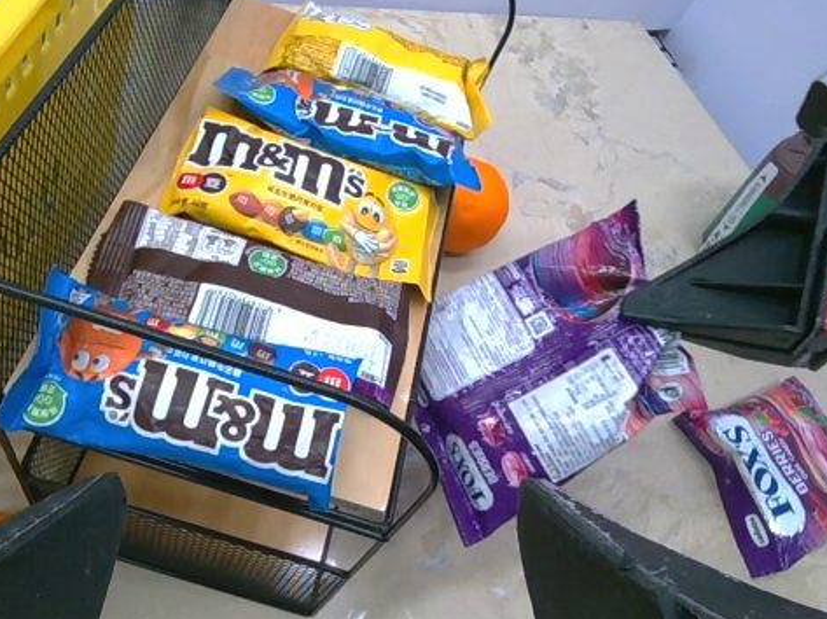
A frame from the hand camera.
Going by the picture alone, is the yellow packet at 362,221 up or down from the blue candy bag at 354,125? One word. Down.
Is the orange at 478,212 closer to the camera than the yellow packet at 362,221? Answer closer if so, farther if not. Farther.
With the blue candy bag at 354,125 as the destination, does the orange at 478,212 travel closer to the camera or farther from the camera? Closer.
